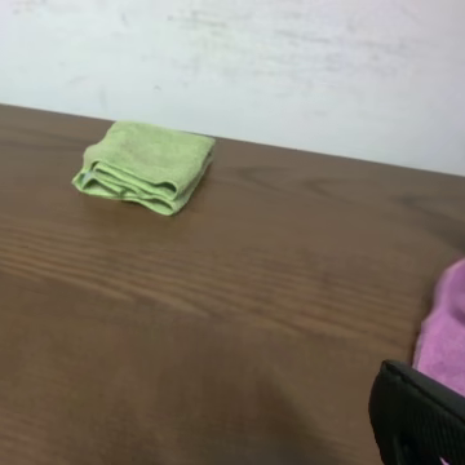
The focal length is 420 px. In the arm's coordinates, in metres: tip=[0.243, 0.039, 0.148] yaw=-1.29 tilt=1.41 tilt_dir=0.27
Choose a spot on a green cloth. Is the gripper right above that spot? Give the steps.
Green cloth: pixel (149, 160)
Going straight down, the gripper lands: below the image
Gap right in the image: about -0.022 m
Gap up in the image: about 0.372 m
Image right, in the arm's axes = (cos(yaw), sin(yaw)) = (cos(-1.29), sin(-1.29)) = (0.277, -0.961)
Image up, in the arm's axes = (-sin(yaw), cos(yaw)) = (0.961, 0.277)
Move = gap right * image right + gap up * image up = -0.022 * (0.277, -0.961) + 0.372 * (0.961, 0.277) = (0.351, 0.124) m
Goal = tip + move = (0.243, 0.039) + (0.351, 0.124) = (0.594, 0.163) m
Distance to move = sqrt(0.351^2 + 0.124^2) = 0.372 m
Lined up (within 0.02 m)? 0.372 >= 0.02, so no
